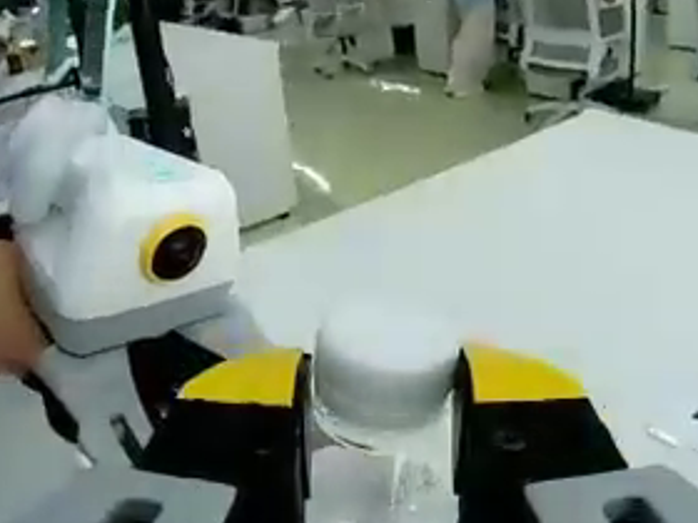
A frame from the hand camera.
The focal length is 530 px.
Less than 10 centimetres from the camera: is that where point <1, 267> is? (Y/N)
N.
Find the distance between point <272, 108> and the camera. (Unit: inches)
78.1 inches.
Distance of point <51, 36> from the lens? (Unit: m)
1.070 metres.
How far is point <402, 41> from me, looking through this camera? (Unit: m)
4.615 metres.
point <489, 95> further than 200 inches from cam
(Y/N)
N.
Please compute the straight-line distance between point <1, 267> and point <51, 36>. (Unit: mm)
1201 millimetres.
